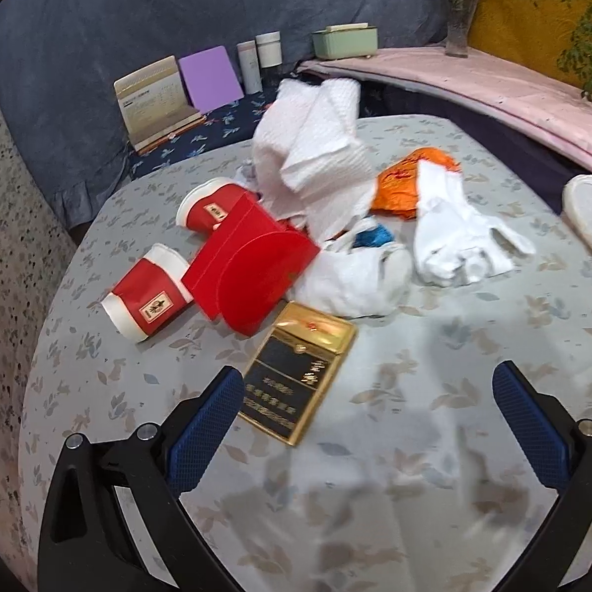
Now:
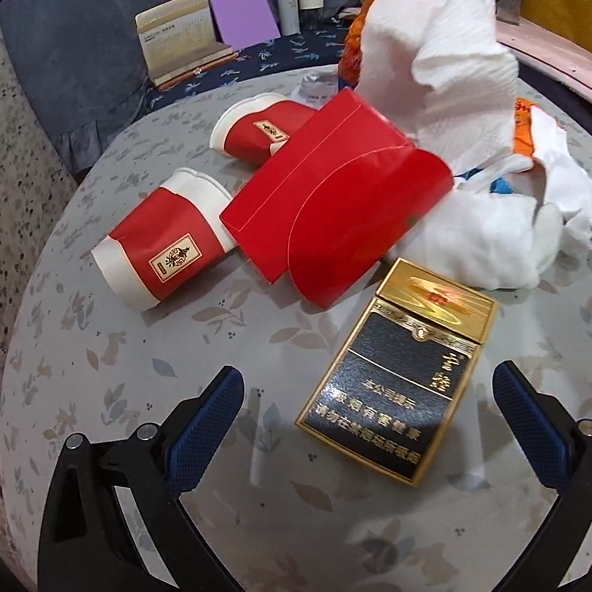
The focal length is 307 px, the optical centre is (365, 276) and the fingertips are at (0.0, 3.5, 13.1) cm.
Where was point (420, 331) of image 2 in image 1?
[299, 347]
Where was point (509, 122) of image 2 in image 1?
[370, 191]
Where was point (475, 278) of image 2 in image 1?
[343, 310]
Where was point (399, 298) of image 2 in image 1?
[287, 327]
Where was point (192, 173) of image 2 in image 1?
[164, 248]
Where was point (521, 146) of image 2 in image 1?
[406, 198]
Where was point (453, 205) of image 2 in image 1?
[322, 262]
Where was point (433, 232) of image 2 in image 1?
[311, 281]
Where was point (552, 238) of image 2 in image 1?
[397, 276]
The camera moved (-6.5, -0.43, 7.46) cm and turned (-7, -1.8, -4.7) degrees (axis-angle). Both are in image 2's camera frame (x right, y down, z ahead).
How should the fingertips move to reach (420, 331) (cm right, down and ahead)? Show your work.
Same point in image 1: (299, 347)
Lens distortion: small
Without the rotation = (299, 347) rotated by (7, 1.8, 4.7) degrees = (306, 303)
Disparity in x = 306 - 420 = -114 px
Pixels from centre = 306 - 365 = -59 px
Depth = (focal length · move right - pixels from centre · move ahead) / disparity = (307 · (-6.5) - (-59) · 7.46) / (-114) = (-1995.5 - (-440.14)) / (-114) = -1555.36 / (-114) = 13.6 cm
Right of the camera = (x - centre x) · depth / focal length = (420 - 365) · 13.6 / 307 = 2.4 cm
Down from the camera = (y - centre y) · depth / focal length = (331 - 276) · 13.6 / 307 = 2.4 cm
From the fingertips = (right, down, depth) - fingertips = (2.4, 2.4, 13.6) - (0.0, 3.5, 13.1) = (2.4, -1.1, 0.5) cm
Between the fingers? maybe
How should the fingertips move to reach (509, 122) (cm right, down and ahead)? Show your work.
Same point in image 1: (370, 191)
Lens distortion: too large to triangulate
Estimated depth ≈ 14.5 cm
Right of the camera ≈ 8.2 cm
Down from the camera ≈ -8.7 cm
From the fingertips = (right, down, depth) - fingertips = (8.2, -8.7, 14.5) - (0.0, 3.5, 13.1) = (8.2, -12.2, 1.4) cm
Between the fingers? no
